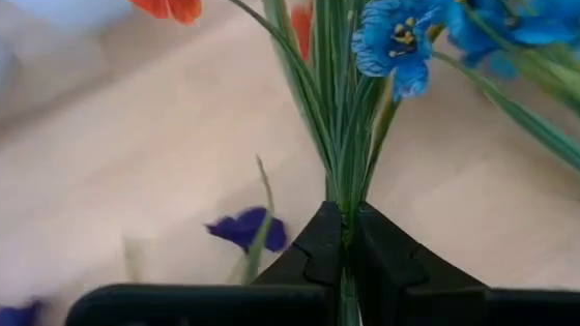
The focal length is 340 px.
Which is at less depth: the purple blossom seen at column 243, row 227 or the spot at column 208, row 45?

the purple blossom seen at column 243, row 227

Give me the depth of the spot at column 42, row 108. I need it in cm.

20.5 cm

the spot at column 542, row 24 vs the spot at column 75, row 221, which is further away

the spot at column 75, row 221

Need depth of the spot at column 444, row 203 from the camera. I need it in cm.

15.5 cm

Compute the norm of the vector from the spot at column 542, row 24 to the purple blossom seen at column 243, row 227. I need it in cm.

15.2 cm

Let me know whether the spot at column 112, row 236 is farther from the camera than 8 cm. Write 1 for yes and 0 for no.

1

